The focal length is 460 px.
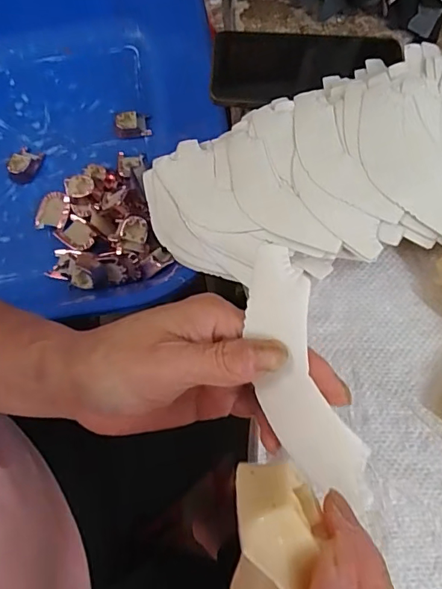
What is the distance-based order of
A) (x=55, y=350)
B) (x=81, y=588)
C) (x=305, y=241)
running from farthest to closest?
1. (x=81, y=588)
2. (x=305, y=241)
3. (x=55, y=350)

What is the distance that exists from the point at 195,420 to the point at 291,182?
6.57 inches

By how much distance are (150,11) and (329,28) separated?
0.382m

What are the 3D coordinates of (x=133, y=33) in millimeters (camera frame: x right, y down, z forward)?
(-139, -419, 689)

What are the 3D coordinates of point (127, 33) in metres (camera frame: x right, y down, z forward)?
(-0.149, -0.419, 0.690)

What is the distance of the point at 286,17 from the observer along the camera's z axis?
0.398m

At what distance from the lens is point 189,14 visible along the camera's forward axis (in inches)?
24.81

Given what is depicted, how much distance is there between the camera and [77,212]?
2.033 feet

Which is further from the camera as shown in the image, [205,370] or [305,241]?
[305,241]

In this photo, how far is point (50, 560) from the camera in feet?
1.030

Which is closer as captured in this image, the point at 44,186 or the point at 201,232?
the point at 201,232

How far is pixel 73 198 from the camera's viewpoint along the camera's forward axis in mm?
611

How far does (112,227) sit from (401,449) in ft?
1.427

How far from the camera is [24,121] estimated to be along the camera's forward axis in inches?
26.92

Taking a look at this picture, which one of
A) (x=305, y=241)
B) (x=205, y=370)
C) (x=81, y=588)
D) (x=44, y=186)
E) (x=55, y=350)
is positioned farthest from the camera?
(x=44, y=186)

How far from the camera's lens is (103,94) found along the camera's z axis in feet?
2.258

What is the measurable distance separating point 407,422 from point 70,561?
23.6cm

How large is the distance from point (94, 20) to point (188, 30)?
0.162 metres

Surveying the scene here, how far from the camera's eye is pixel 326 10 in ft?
1.289

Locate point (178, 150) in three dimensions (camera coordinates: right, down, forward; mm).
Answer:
(-33, -116, 353)

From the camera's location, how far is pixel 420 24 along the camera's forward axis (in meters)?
0.386

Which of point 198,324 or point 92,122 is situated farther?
point 92,122

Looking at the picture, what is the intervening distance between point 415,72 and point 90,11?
1.888 feet
